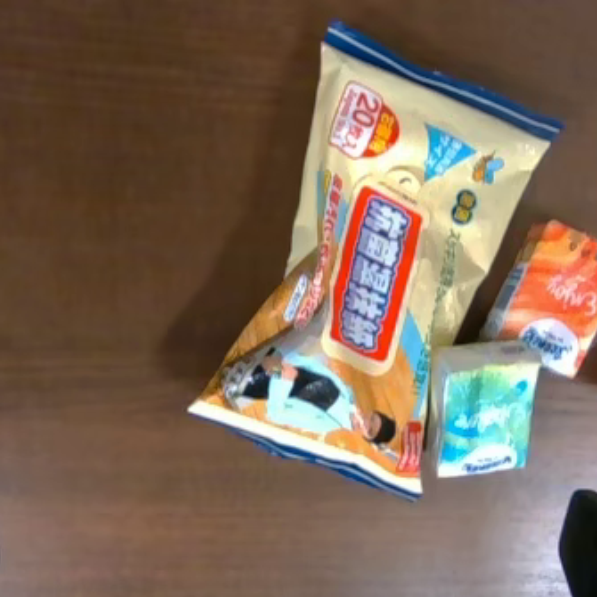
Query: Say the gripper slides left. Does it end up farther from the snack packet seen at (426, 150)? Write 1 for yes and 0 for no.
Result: 1
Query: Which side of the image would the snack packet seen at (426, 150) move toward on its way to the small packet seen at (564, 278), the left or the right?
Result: right
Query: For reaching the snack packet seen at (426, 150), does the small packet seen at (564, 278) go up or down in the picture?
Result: up
